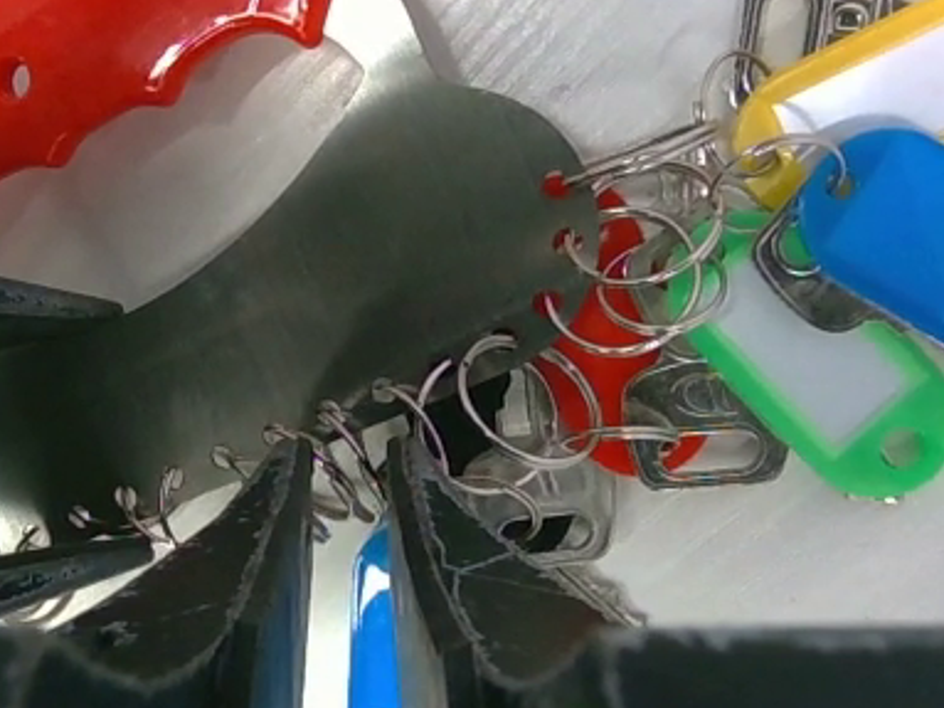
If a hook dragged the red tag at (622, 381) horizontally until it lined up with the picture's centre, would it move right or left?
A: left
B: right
A: left

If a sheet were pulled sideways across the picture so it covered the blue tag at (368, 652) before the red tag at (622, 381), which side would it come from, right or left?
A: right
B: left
B: left

